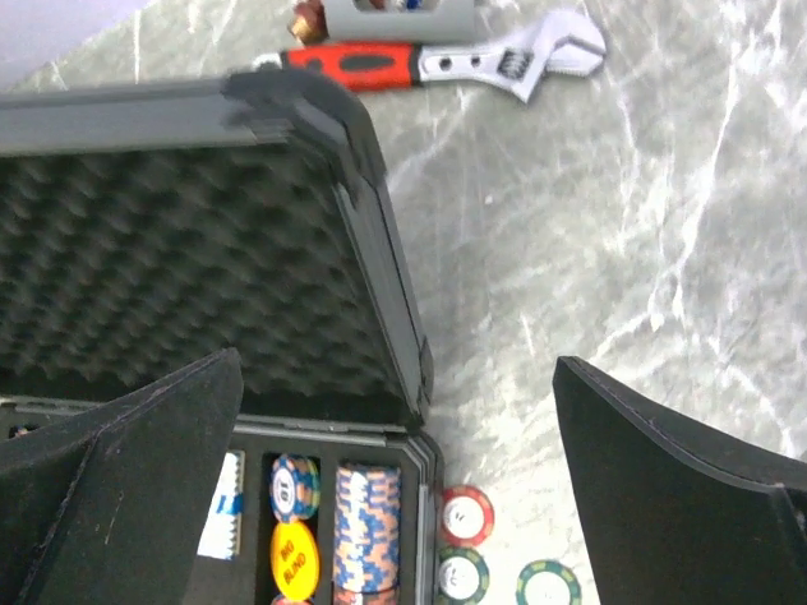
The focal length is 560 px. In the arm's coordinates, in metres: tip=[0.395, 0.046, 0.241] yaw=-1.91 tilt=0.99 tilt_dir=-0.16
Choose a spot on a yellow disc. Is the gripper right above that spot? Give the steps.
Yellow disc: at (295, 554)
Spot straight below the gripper: (502, 354)
Error right in the image: about -0.125 m
Error up in the image: about -0.124 m
Image right, in the arm's axes = (cos(yaw), sin(yaw)) = (cos(-1.91), sin(-1.91)) = (-0.333, -0.943)
Image up, in the arm's axes = (-sin(yaw), cos(yaw)) = (0.943, -0.333)
Move = error right * image right + error up * image up = -0.125 * (-0.333, -0.943) + (-0.124) * (0.943, -0.333) = (-0.075, 0.159) m
Target = tip + move = (0.395, 0.046) + (-0.075, 0.159) = (0.320, 0.205) m
Length of the move = sqrt((-0.075)^2 + 0.159^2) = 0.176 m
Lined up (within 0.02 m)? 0.176 >= 0.02, so no
